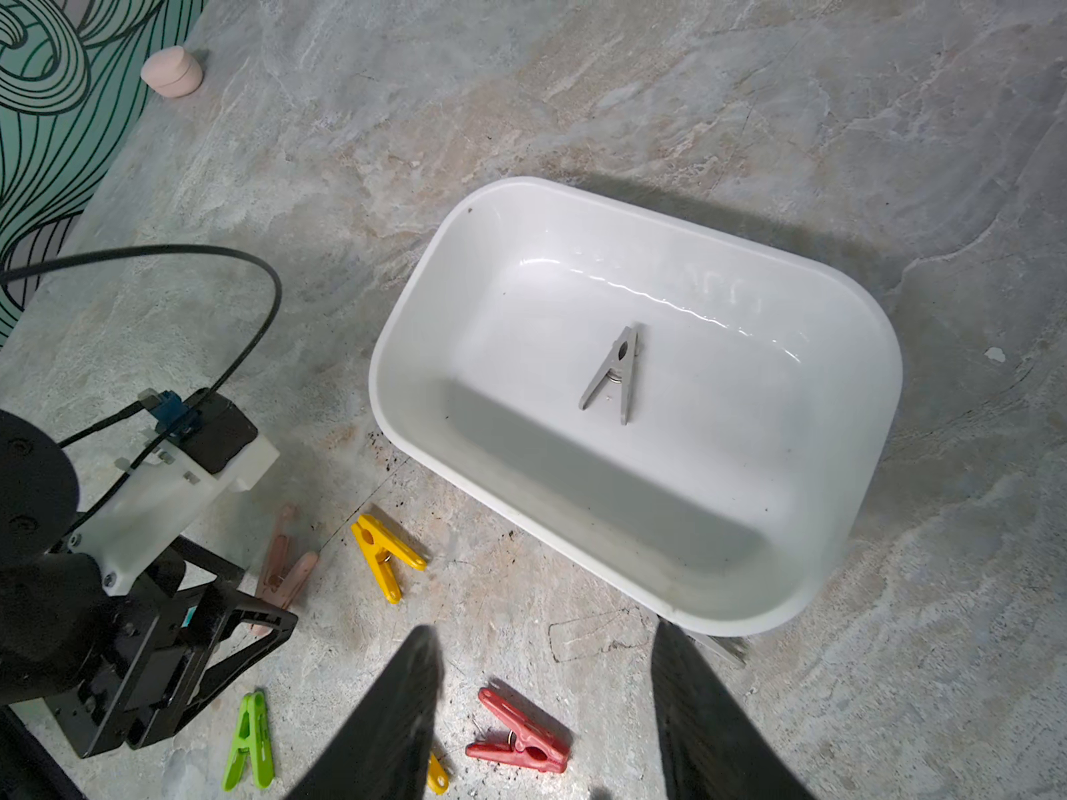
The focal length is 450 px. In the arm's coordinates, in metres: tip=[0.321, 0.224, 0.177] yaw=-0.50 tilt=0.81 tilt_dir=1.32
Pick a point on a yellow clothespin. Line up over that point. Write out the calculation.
Yellow clothespin: pixel (379, 543)
Going straight down, the gripper lands at: (611, 592)
Gap right in the image: about -0.141 m
Gap up in the image: about 0.023 m
Image right, in the arm's axes = (cos(yaw), sin(yaw)) = (cos(-0.50), sin(-0.50)) = (0.878, -0.479)
Image up, in the arm's axes = (-sin(yaw), cos(yaw)) = (0.479, 0.878)
Move = gap right * image right + gap up * image up = -0.141 * (0.878, -0.479) + 0.023 * (0.479, 0.878) = (-0.113, 0.088) m
Target = tip + move = (0.321, 0.224) + (-0.113, 0.088) = (0.208, 0.312) m
Distance to move = sqrt((-0.113)^2 + 0.088^2) = 0.143 m
Already lined up (within 0.02 m)? 0.143 >= 0.02, so no
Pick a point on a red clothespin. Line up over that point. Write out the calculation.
Red clothespin: pixel (535, 748)
Going straight down, the gripper lands at: (611, 592)
Gap right in the image: about -0.043 m
Gap up in the image: about -0.074 m
Image right, in the arm's axes = (cos(yaw), sin(yaw)) = (cos(-0.50), sin(-0.50)) = (0.878, -0.479)
Image up, in the arm's axes = (-sin(yaw), cos(yaw)) = (0.479, 0.878)
Move = gap right * image right + gap up * image up = -0.043 * (0.878, -0.479) + (-0.074) * (0.479, 0.878) = (-0.073, -0.044) m
Target = tip + move = (0.321, 0.224) + (-0.073, -0.044) = (0.248, 0.180) m
Distance to move = sqrt((-0.073)^2 + (-0.044)^2) = 0.085 m
Already lined up (within 0.02 m)? 0.085 >= 0.02, so no
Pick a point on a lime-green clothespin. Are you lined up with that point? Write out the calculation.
Lime-green clothespin: pixel (251, 745)
Going straight down, the gripper lands at: (611, 592)
Gap right in the image: about -0.218 m
Gap up in the image: about -0.086 m
Image right, in the arm's axes = (cos(yaw), sin(yaw)) = (cos(-0.50), sin(-0.50)) = (0.878, -0.479)
Image up, in the arm's axes = (-sin(yaw), cos(yaw)) = (0.479, 0.878)
Move = gap right * image right + gap up * image up = -0.218 * (0.878, -0.479) + (-0.086) * (0.479, 0.878) = (-0.233, 0.029) m
Target = tip + move = (0.321, 0.224) + (-0.233, 0.029) = (0.088, 0.253) m
Distance to move = sqrt((-0.233)^2 + 0.029^2) = 0.235 m
Lined up (within 0.02 m)? 0.235 >= 0.02, so no
